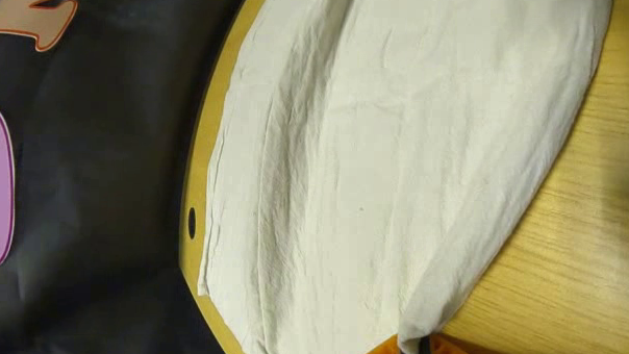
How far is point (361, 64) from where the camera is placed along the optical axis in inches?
7.47

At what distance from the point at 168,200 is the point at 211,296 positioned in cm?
30.9

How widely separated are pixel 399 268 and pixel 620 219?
9.9 cm

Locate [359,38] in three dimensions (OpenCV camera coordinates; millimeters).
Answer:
(23, -101, 196)

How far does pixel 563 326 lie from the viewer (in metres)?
0.08

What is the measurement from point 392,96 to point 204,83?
58.1cm

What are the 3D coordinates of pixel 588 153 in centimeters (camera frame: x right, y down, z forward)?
(9.1, -1.1, 8.4)

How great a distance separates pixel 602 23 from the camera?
7.7 cm

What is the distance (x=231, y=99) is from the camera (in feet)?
1.33

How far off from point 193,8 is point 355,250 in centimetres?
65.3

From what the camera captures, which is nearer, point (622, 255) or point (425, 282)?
point (622, 255)

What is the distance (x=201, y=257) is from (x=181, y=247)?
0.18 m

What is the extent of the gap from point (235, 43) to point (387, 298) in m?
0.53

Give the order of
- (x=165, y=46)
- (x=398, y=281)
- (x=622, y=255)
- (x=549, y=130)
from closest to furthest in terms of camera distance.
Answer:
(x=622, y=255) → (x=549, y=130) → (x=398, y=281) → (x=165, y=46)

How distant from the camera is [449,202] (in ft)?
0.42

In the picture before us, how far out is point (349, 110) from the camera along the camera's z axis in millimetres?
191

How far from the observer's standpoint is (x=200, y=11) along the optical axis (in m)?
0.58

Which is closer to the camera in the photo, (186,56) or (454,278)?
(454,278)

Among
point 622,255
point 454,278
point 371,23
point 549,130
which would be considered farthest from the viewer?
point 371,23

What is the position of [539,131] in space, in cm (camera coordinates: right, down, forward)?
(7.7, -2.0, 9.6)

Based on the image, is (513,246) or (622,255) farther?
(513,246)

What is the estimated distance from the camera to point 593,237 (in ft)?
0.26

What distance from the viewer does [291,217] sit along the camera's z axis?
8.71 inches
